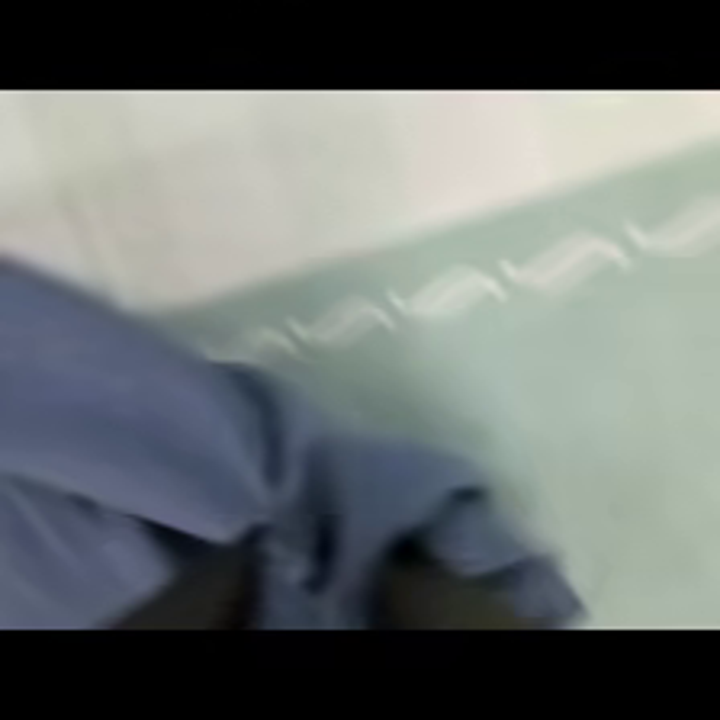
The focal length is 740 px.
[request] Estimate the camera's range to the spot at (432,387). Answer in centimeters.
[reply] 25.0 cm.
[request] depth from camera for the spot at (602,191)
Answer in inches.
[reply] The spot at (602,191) sits about 8.5 in away.
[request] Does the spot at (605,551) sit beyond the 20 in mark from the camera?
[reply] No.
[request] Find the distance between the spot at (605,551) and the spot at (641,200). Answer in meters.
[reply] Estimated: 0.113 m.
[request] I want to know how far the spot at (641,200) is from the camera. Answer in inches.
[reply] 8.4 in, roughly.
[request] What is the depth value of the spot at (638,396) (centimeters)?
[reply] It's 22.7 cm away.
